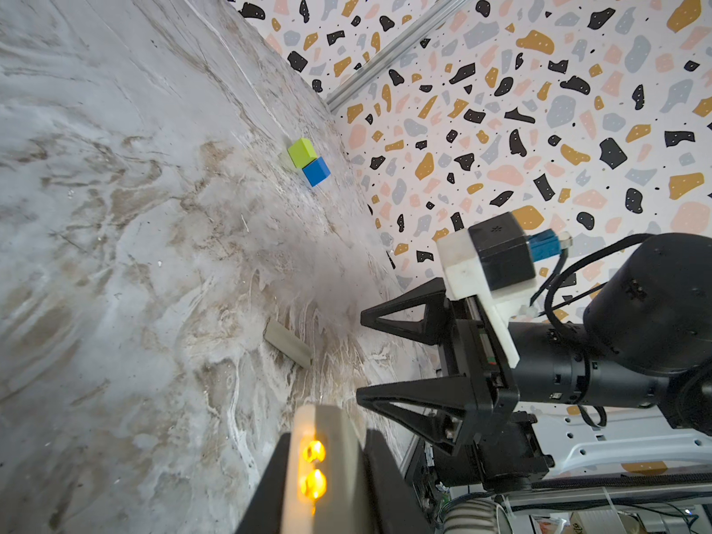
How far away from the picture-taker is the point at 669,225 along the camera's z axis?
0.642 meters

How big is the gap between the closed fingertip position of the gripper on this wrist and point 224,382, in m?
0.142

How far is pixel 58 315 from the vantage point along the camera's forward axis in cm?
13.4

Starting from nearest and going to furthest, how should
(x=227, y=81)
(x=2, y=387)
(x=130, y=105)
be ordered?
1. (x=2, y=387)
2. (x=130, y=105)
3. (x=227, y=81)

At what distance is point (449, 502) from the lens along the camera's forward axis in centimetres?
41.6

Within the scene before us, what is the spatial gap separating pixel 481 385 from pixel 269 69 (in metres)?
0.566

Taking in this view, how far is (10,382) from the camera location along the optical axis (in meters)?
0.111

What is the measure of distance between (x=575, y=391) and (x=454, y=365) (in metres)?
0.080

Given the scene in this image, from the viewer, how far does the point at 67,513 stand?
0.363 feet

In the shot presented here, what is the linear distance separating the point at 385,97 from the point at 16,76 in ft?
2.535

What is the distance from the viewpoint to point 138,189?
0.202m

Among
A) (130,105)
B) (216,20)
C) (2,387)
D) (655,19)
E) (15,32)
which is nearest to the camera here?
(2,387)

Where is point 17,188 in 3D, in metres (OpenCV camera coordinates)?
(-0.174, -0.038, 0.140)

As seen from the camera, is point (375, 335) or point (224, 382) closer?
point (224, 382)

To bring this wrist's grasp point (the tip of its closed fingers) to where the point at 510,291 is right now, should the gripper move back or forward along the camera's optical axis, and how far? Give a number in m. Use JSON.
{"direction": "forward", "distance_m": 0.092}

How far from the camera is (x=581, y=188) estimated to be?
685 millimetres

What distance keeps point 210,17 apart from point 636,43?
77.8 cm

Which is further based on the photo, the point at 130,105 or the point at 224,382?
the point at 130,105

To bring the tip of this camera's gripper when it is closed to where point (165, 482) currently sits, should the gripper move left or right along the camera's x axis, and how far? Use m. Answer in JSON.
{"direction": "left", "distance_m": 0.092}

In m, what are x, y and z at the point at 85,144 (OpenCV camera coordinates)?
(-0.175, -0.074, 0.181)

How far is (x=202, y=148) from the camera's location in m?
0.282

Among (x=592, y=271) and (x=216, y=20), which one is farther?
(x=592, y=271)

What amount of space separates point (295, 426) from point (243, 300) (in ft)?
0.662

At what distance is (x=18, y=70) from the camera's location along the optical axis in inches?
6.39

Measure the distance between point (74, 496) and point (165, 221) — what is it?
15.9 cm

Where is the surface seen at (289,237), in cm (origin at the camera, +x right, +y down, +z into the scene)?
(-8.3, -3.2, 36.0)

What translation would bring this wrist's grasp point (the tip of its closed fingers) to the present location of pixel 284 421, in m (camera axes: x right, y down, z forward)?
(-0.050, 0.065, 0.148)
